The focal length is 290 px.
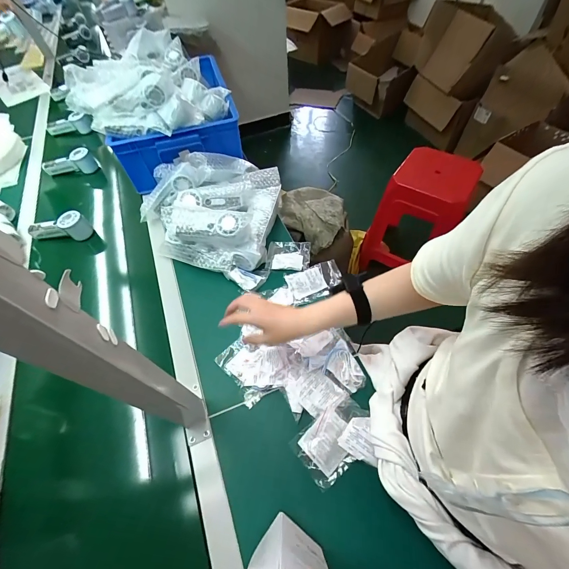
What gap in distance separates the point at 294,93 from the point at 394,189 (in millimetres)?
1736

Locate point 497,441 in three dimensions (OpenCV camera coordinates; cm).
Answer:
(15.7, 11.5, 21.5)

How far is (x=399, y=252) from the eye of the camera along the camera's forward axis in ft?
5.128

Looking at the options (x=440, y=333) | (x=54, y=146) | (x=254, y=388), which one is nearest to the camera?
(x=440, y=333)

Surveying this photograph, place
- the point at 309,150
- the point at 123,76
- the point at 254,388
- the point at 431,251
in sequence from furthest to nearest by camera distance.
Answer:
the point at 309,150 → the point at 123,76 → the point at 254,388 → the point at 431,251

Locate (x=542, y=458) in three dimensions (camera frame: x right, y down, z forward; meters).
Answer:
(0.173, 0.116, 0.195)

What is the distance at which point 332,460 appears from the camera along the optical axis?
46.9 centimetres

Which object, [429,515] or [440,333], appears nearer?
[429,515]

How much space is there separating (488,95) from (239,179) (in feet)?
5.125

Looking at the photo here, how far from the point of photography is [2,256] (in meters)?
0.183

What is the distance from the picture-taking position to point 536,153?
55.22 inches

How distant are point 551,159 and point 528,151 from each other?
166.5 centimetres

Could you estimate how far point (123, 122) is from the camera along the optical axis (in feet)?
2.424

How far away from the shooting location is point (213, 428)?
50.8cm

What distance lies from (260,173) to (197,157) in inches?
6.58

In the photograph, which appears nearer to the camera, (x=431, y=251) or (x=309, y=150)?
(x=431, y=251)

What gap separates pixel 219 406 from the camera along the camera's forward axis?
20.85 inches

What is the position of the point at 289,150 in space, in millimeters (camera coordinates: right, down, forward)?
(35, -1041, 2265)

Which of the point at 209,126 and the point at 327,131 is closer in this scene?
the point at 209,126

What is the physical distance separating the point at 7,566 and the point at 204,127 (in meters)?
0.923

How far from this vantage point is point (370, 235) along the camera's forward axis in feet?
4.959

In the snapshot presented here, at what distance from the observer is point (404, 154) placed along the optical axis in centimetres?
227.2

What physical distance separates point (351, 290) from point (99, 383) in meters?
0.330
